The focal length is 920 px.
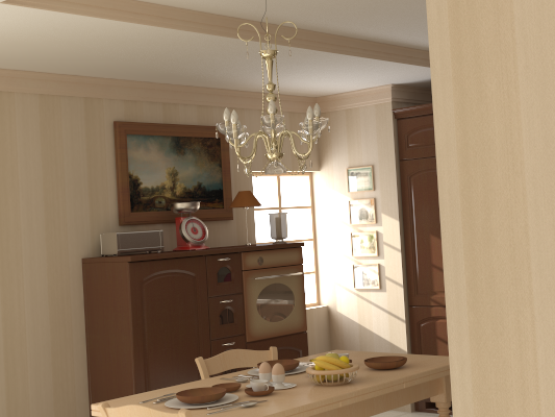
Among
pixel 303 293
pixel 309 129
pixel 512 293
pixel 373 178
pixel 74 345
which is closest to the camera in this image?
pixel 512 293

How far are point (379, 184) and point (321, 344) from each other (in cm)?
140

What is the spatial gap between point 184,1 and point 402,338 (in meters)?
3.47

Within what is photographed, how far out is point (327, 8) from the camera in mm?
4845

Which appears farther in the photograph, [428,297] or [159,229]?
[428,297]

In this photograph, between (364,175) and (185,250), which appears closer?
(185,250)

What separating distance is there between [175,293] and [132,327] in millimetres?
376

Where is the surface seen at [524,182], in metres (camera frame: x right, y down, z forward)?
(0.47, -0.05, 1.71)

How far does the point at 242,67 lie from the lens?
19.4ft

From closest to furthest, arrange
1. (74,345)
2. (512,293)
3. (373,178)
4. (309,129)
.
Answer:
(512,293)
(309,129)
(74,345)
(373,178)

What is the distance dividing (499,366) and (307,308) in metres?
5.72

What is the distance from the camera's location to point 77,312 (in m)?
5.91

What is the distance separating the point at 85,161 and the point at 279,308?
165 cm

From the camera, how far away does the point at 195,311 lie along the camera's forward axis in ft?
19.5

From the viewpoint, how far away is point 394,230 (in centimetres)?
705

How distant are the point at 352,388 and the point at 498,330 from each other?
2193mm

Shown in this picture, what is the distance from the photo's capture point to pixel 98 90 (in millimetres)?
6078

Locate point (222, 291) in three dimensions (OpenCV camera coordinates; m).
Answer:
(-0.36, 0.54, 6.11)

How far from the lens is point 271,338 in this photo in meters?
6.42

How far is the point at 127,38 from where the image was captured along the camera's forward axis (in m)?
4.88

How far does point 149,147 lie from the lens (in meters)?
6.34

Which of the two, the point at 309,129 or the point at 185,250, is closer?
the point at 309,129

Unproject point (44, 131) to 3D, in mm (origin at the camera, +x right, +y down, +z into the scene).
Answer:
(-1427, -472, 5809)
